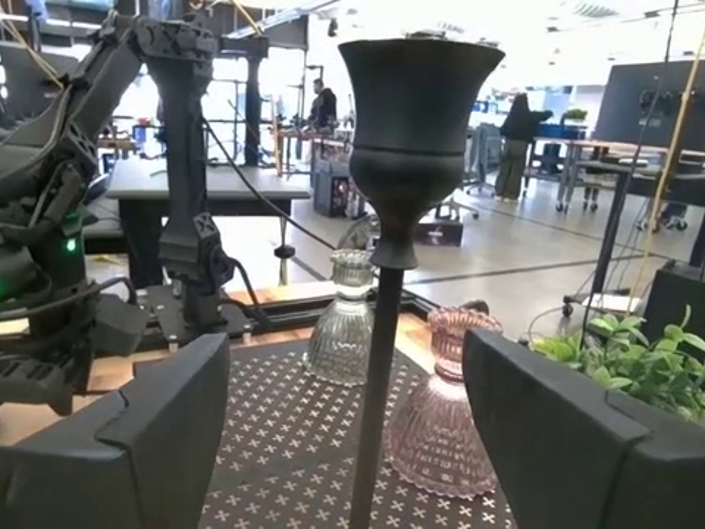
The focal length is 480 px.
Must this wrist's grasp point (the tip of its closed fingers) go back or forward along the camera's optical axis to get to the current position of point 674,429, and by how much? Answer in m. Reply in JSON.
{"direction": "back", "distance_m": 0.043}

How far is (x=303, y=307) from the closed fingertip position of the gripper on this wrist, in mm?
711

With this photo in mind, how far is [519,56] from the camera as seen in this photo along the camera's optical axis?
5291mm

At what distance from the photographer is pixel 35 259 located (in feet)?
1.287

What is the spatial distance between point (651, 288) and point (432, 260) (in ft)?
6.301

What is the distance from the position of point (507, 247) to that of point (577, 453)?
486.9 cm

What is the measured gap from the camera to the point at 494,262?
4232 millimetres

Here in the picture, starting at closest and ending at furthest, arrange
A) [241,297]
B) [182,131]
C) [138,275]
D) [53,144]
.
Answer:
1. [53,144]
2. [182,131]
3. [241,297]
4. [138,275]

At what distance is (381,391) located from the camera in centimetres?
12.2

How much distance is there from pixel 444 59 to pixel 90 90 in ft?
1.462

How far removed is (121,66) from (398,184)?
468 millimetres

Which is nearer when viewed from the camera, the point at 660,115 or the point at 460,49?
the point at 460,49

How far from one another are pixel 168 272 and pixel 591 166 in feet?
9.717

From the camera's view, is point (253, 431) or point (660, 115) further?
point (660, 115)

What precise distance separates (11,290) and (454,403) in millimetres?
357

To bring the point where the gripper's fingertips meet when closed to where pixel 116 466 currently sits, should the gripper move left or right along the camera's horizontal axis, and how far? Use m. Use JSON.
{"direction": "left", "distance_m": 0.025}

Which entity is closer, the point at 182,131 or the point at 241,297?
the point at 182,131

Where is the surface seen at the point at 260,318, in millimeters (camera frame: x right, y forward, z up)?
(-145, 737, -84)

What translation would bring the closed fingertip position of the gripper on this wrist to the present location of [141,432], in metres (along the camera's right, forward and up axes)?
(-0.026, -0.052, -0.002)

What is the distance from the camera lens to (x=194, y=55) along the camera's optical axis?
0.533 metres

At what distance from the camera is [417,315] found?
856 mm

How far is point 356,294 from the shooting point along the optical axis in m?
0.370

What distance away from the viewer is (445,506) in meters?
0.257

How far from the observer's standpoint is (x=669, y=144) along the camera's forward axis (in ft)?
7.950

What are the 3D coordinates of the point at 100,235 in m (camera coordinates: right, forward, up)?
(-0.557, 1.000, 0.063)

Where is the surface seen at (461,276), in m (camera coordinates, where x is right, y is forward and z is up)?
(0.834, 3.790, -0.099)

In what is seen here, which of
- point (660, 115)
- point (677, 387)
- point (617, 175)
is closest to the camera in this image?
point (677, 387)
